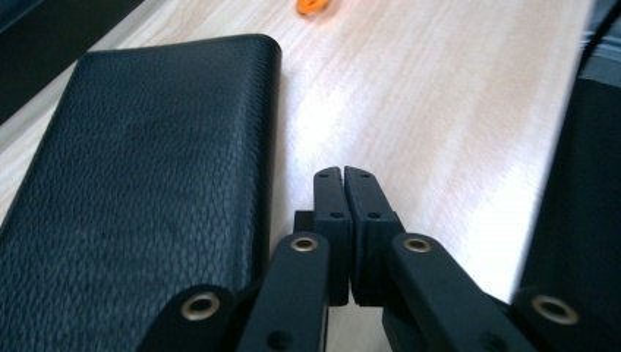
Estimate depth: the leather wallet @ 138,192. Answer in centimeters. 11.0 centimeters
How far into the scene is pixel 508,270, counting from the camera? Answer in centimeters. 10.6 centimeters
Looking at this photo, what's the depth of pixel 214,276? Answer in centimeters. 9.6 centimeters
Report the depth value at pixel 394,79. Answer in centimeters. 14.6 centimeters
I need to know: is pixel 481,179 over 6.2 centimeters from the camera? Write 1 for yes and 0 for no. 1
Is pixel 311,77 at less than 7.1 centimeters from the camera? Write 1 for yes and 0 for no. 0
